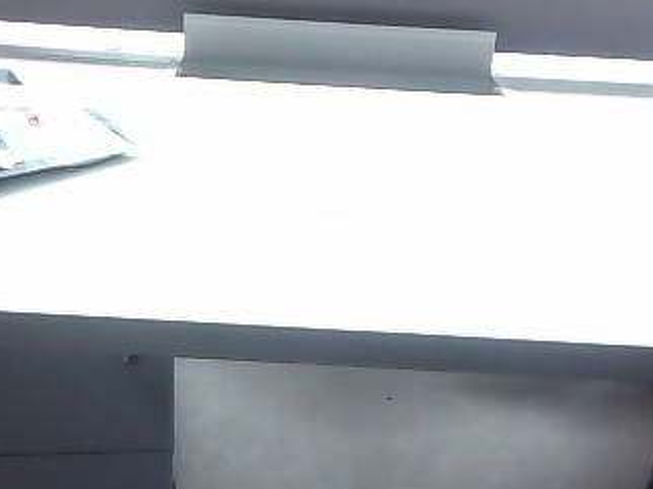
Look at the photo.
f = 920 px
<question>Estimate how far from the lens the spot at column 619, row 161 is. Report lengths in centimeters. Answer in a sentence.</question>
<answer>Along the camera's viewing axis, the spot at column 619, row 161 is 89.0 cm out.</answer>
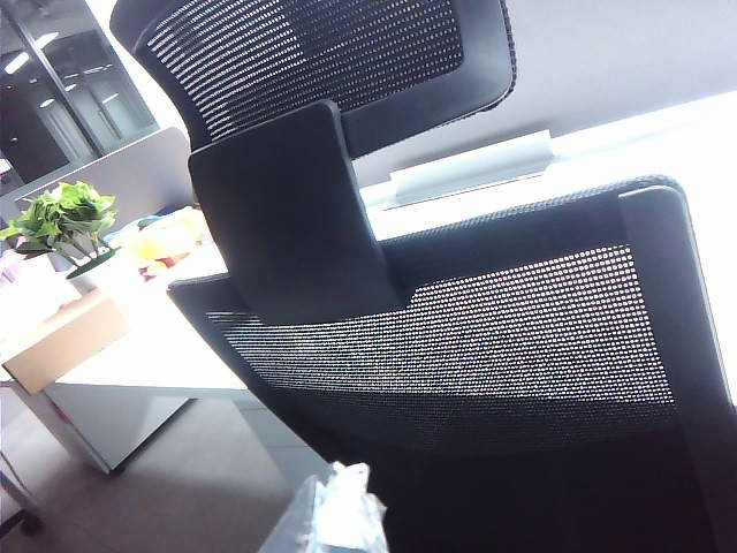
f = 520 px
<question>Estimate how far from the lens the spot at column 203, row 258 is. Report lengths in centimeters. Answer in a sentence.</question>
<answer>Along the camera's viewing axis, the spot at column 203, row 258 is 142.7 cm out.</answer>
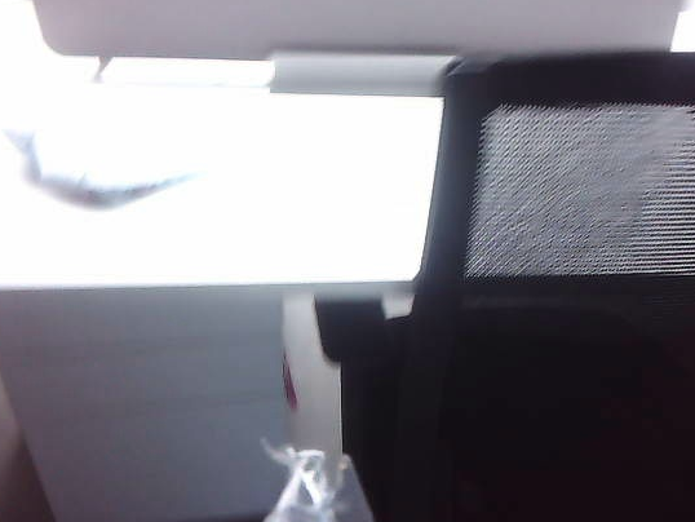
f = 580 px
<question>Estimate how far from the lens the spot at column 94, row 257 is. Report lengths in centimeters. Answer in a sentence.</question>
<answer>Along the camera's viewing axis, the spot at column 94, row 257 is 59.5 cm out.</answer>
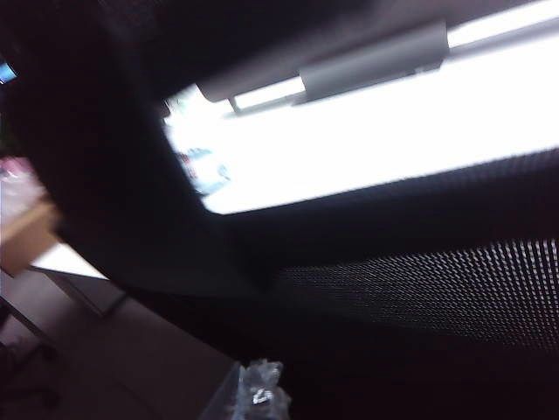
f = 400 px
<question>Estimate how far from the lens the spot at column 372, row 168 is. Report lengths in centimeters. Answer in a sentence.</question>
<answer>Along the camera's viewing axis, the spot at column 372, row 168 is 62.3 cm out.</answer>
